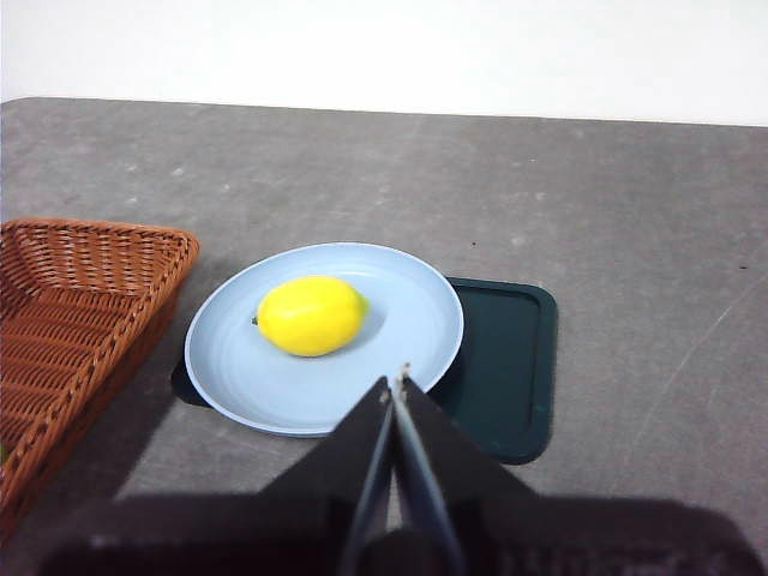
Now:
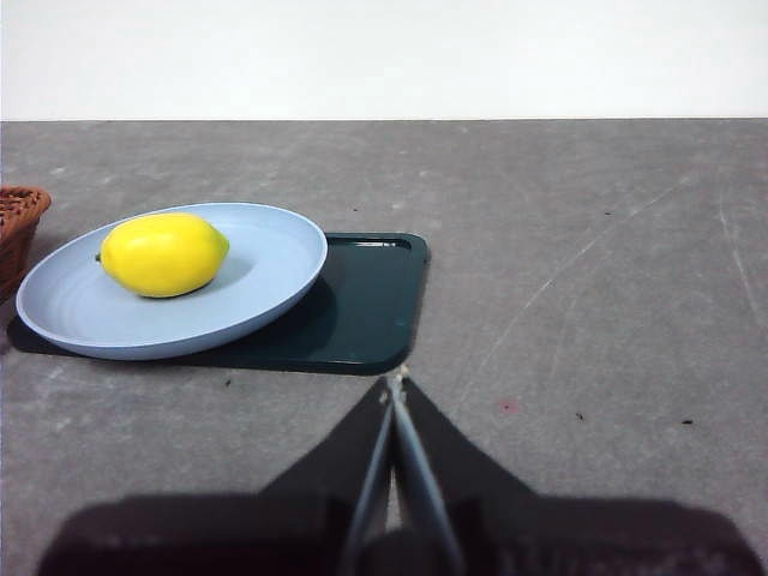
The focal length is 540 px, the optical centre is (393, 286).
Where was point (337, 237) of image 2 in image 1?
[462, 284]
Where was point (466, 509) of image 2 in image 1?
on the gripper
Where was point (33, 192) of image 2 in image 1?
[182, 238]
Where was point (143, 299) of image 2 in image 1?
[292, 357]
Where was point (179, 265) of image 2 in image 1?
[328, 334]
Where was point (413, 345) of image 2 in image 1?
[551, 432]
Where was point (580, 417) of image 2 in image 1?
hidden
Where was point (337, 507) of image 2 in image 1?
on the gripper
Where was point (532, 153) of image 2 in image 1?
[656, 172]
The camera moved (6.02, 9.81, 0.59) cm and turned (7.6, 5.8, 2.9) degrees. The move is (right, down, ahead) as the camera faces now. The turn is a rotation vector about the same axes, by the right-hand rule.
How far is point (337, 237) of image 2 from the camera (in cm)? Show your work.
Same point in image 1: (462, 284)
Lens distortion: small
Corrected for the turn = (462, 284) rotated by (-7.6, -5.8, -2.9) degrees = (409, 354)
Disparity in y = 354 − 237 = 117 px
Pixels from centre = 354 − 286 = 68 px
Depth = (focal length × move down − pixels from centre × move ahead) / disparity = (540 × 9.81 − 68 × 0.59) / 117 = (5297.4 − 40.12) / 117 = 5257.28 / 117 = 44.9 cm
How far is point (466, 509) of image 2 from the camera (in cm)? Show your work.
Same point in image 1: it moves with the camera, so can't triangulate
Depth by eye ≈ 6.5 cm
